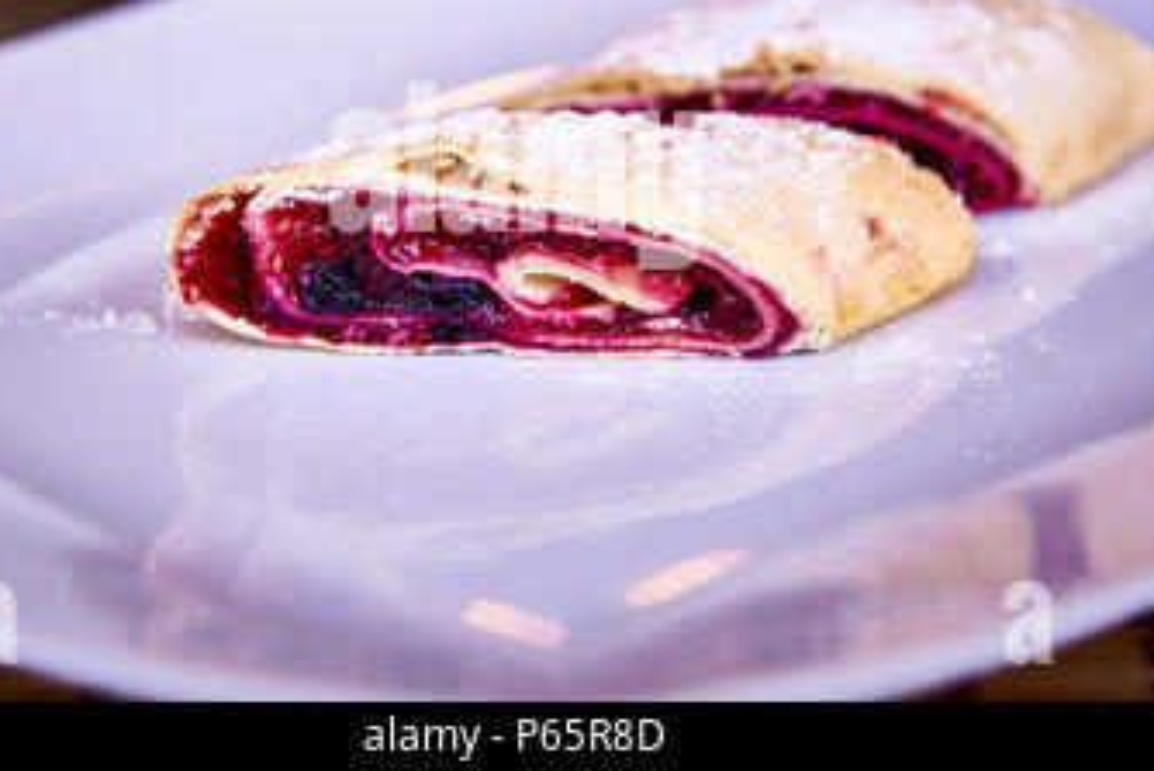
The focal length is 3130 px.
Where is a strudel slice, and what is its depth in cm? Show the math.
Position in the image: (571, 236)
Endpoints: (171, 250), (972, 229)
Apparent size = sqrt((972 - 171)^2 + (250 - 229)^2) = 801 px
True size ≈ 10.0 cm
Distance = focal length * true size / apparent size = 3130 * 10.0 / 801 = 39.1 cm
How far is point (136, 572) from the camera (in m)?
0.332
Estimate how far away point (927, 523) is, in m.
0.339
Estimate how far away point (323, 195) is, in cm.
39.2
